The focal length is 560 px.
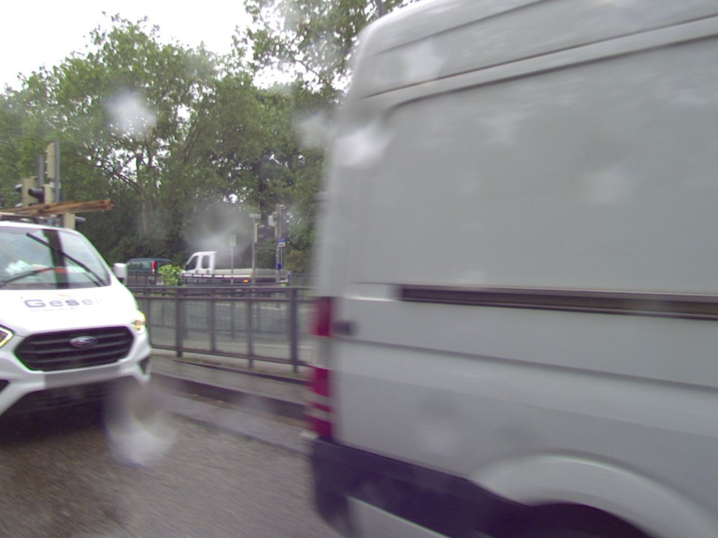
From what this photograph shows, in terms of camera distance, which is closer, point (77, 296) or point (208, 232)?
point (77, 296)

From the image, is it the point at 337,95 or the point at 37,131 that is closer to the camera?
the point at 337,95

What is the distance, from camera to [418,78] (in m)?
2.12

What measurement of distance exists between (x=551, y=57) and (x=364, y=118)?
732 millimetres

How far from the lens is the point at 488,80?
6.61 ft

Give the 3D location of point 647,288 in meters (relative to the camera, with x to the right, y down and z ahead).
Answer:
(0.81, 0.05, 1.67)

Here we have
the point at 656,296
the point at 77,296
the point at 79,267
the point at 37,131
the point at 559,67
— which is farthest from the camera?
the point at 37,131

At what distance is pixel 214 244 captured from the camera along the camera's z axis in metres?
44.0

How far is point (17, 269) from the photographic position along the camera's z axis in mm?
5124

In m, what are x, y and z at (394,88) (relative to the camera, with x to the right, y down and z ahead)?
(0.13, -0.67, 2.16)

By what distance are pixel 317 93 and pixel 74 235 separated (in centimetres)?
472

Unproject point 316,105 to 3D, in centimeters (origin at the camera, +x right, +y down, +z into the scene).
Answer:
(-18, -67, 236)

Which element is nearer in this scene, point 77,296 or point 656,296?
point 656,296

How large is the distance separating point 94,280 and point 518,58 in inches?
184

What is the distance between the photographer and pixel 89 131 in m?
43.8

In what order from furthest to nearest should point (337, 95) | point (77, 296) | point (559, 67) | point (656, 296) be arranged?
point (77, 296) > point (337, 95) > point (559, 67) > point (656, 296)

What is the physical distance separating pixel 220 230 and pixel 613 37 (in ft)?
137

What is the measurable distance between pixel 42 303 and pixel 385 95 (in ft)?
12.5

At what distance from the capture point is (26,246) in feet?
20.0

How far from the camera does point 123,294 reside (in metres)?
5.40

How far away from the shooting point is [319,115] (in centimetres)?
238

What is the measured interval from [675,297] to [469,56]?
1.02 meters

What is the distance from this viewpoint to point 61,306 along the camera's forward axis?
15.2 feet
